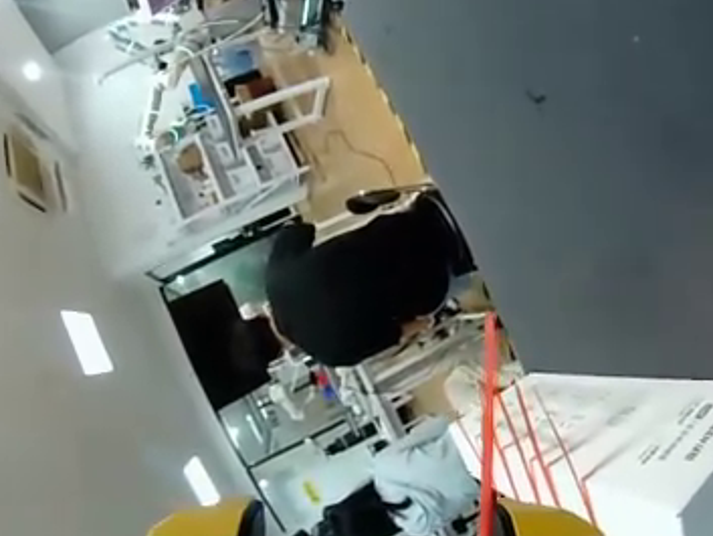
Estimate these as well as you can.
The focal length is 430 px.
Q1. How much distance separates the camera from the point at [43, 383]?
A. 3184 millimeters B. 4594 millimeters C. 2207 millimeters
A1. C

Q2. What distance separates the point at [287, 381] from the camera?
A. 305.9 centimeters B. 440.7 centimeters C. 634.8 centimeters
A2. A

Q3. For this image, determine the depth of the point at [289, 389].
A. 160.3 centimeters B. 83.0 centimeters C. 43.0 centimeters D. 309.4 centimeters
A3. D

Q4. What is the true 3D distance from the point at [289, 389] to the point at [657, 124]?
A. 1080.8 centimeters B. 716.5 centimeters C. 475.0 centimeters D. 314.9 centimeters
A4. D

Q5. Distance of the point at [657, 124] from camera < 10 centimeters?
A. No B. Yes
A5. A

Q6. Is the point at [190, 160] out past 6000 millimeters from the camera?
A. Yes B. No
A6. B

